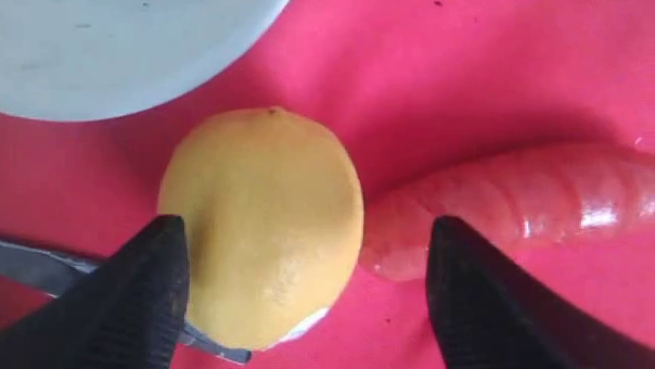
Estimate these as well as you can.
* **the carrot left/right of gripper:** right
* **alignment offset from the gripper axis to the lemon:** 0.5 inches to the left, 0.2 inches up
* **the carrot ahead of fingertips along the approach axis:** 1.1 inches
